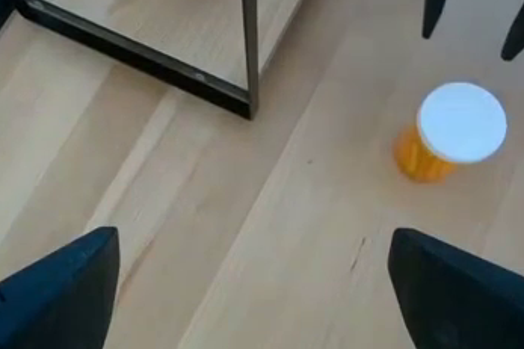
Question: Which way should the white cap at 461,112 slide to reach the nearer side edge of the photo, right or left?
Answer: right

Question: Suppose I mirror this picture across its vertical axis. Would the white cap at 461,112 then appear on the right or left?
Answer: left

